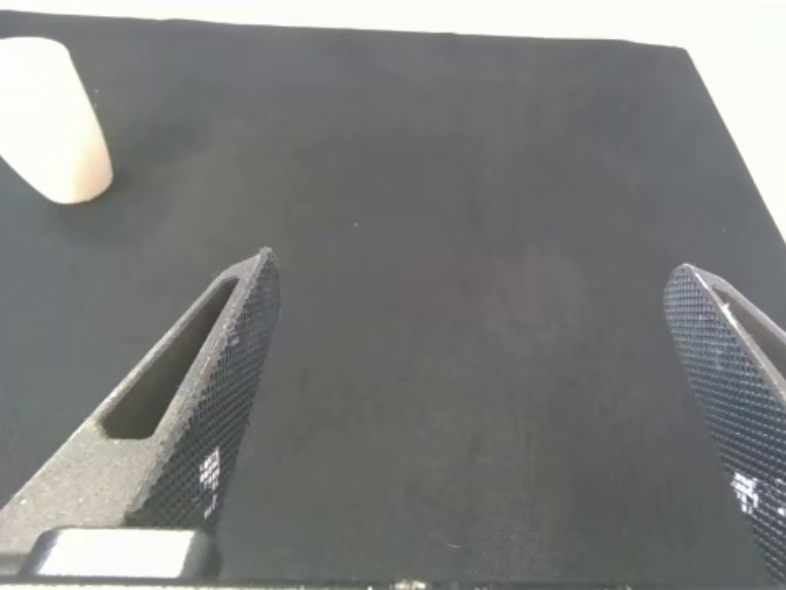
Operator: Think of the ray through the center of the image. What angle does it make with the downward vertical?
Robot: Roughly 40 degrees.
